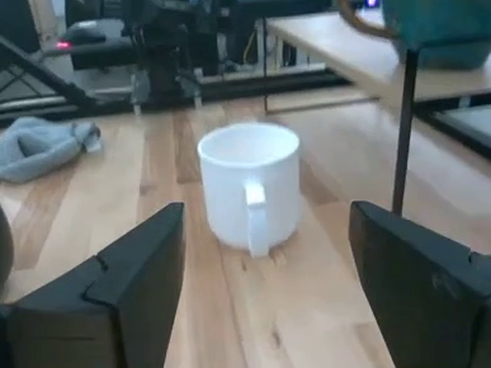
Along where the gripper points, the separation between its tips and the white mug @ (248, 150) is 10.6in.
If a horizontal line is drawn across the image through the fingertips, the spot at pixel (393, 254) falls below it.
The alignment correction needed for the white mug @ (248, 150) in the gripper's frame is 0.3in to the right and 3.4in down.
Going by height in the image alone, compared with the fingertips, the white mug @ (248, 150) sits higher.
